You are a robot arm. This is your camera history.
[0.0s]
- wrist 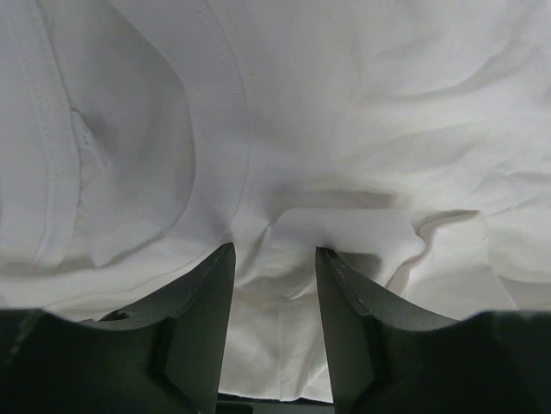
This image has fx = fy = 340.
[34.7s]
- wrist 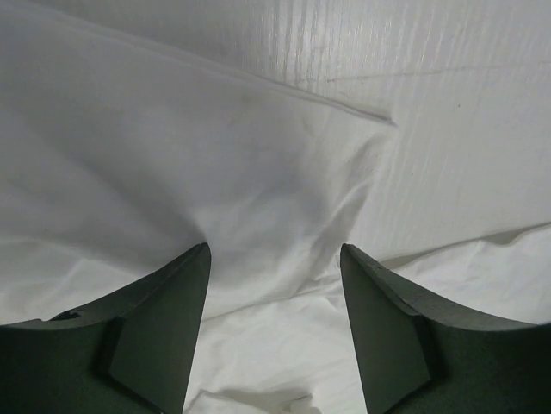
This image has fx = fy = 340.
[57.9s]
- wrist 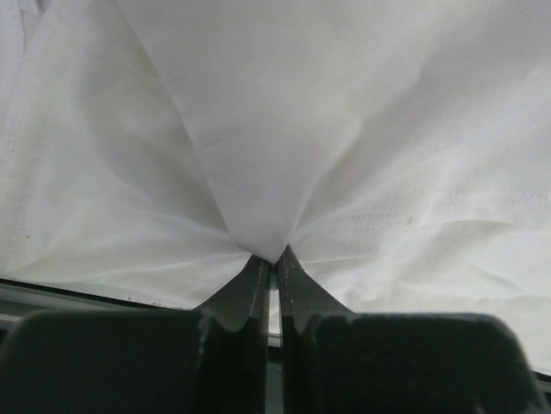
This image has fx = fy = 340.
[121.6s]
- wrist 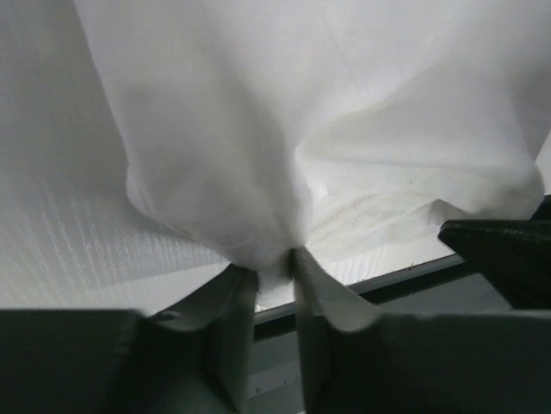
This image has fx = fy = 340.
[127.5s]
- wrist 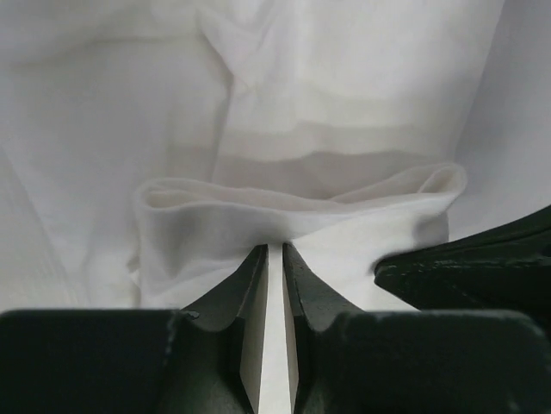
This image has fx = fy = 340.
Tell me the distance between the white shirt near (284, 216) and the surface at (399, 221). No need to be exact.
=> About 7 centimeters.
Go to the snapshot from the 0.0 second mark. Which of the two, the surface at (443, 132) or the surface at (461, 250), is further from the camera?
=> The surface at (461, 250) is deeper.
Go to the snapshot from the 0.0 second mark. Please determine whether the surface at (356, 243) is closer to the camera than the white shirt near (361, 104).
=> no
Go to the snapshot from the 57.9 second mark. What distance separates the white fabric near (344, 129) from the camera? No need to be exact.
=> 11 centimeters, roughly.
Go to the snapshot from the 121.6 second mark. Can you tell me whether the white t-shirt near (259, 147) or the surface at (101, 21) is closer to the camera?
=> It looks like the surface at (101, 21) is nearer.
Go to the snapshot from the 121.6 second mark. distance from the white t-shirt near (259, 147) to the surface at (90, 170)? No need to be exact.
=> About 5 centimeters.
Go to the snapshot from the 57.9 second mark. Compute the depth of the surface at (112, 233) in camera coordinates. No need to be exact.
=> The surface at (112, 233) sits about 14 centimeters away.
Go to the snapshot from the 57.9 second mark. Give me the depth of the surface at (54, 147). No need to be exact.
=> Around 12 centimeters.
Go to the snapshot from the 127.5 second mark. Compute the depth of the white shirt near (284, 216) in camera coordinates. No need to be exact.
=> About 16 centimeters.
